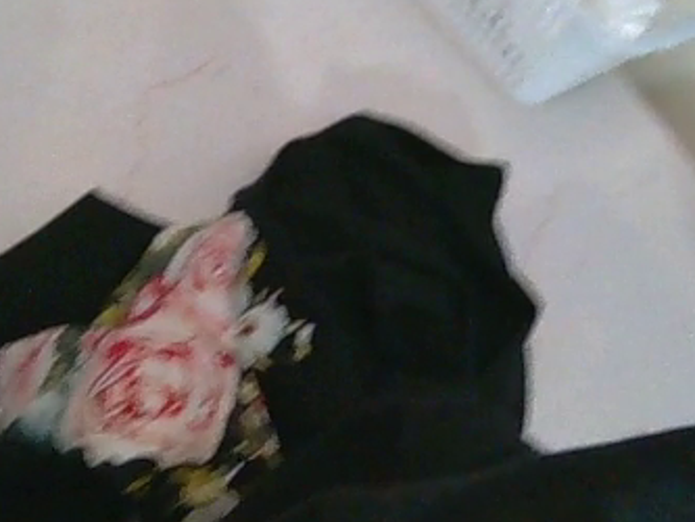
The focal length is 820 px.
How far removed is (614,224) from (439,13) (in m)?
0.216

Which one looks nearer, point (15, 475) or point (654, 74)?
point (15, 475)

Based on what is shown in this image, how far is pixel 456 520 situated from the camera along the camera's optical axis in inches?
3.19

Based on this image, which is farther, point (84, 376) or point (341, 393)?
point (341, 393)

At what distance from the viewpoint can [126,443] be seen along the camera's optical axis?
0.245 m

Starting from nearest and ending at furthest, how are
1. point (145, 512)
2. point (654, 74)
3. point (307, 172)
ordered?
1. point (145, 512)
2. point (307, 172)
3. point (654, 74)

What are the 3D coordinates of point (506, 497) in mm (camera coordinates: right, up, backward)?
(16, -24, -82)

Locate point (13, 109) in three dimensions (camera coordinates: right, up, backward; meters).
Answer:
(-0.178, 0.081, -0.428)

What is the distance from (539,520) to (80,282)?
300 mm

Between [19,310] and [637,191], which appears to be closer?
[19,310]

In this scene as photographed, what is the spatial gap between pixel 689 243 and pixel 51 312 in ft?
1.639

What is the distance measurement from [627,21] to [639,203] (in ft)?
0.469

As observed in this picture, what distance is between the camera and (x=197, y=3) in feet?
1.789

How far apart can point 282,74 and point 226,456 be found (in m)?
0.338

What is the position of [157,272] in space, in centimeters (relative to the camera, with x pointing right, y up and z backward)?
(-7.8, -0.5, -33.3)

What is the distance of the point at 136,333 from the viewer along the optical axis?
10.91 inches

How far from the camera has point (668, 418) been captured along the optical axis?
1.726ft

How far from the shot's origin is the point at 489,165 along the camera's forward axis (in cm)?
54.1

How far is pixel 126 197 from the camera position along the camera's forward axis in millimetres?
429

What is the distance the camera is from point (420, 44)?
2.089ft

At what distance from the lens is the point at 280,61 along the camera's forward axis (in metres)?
0.550

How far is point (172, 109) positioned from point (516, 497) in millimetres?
430

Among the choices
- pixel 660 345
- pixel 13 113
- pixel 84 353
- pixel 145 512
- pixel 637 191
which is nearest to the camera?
pixel 145 512
